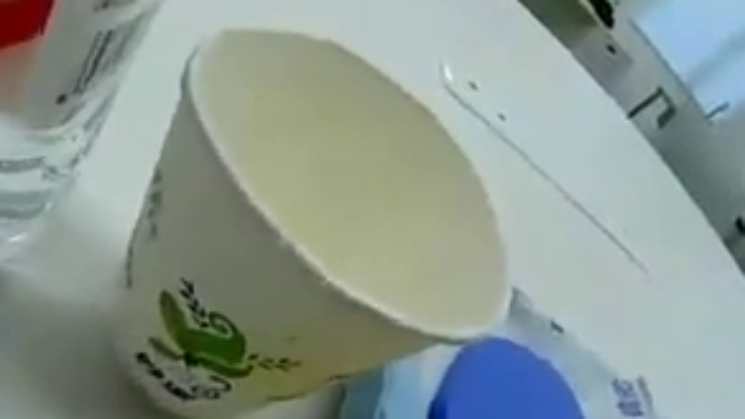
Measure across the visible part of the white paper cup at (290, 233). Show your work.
Physical size ≈ 6.5 cm
Endpoints: (225, 35), (337, 377)
Apparent size = sqrt((337 - 225)^2 + (377 - 35)^2) = 360 px
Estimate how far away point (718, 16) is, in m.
2.96
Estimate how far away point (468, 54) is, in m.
0.46
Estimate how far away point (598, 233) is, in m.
0.43
